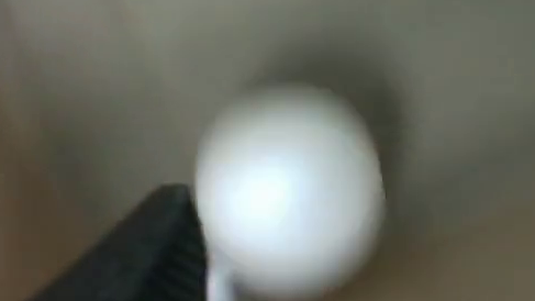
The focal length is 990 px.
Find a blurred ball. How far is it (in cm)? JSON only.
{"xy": [291, 188], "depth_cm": 19.3}
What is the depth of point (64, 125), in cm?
21.4
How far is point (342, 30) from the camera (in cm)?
21.9
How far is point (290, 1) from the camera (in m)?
0.219
